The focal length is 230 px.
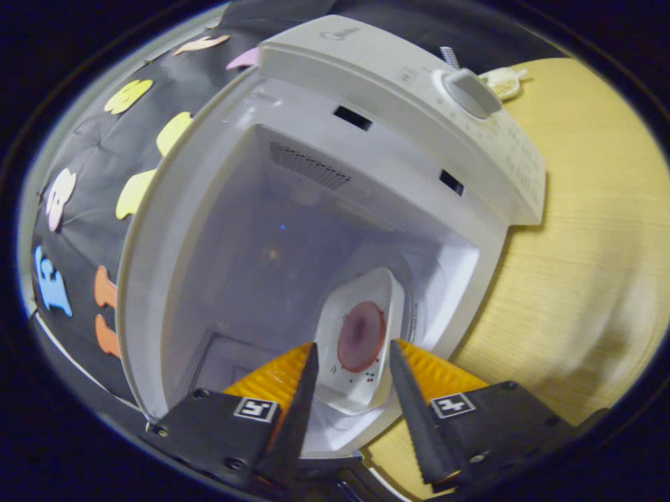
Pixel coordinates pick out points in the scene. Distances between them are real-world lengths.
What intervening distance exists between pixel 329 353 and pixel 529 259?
210 millimetres

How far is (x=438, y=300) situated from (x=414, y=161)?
12.0 centimetres

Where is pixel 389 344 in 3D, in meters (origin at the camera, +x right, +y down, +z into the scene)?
(0.036, 0.071, 0.135)

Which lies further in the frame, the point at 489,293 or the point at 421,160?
the point at 489,293

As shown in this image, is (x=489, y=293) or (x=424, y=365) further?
(x=489, y=293)

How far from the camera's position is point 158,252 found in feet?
0.267

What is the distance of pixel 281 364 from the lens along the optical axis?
3.87 inches

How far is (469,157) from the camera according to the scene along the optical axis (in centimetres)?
10.5

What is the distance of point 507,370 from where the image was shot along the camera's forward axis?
10.5cm

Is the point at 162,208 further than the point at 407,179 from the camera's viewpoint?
No

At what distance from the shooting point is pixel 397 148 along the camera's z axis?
11.4 cm

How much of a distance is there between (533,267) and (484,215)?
0.068 metres

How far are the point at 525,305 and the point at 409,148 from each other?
16.0cm

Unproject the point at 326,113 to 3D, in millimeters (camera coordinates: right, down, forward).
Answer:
(-5, -84, 97)

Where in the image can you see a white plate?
[376, 293]

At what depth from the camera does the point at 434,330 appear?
0.489 feet

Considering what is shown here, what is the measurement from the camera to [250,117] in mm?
86

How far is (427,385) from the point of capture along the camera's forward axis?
0.074 m
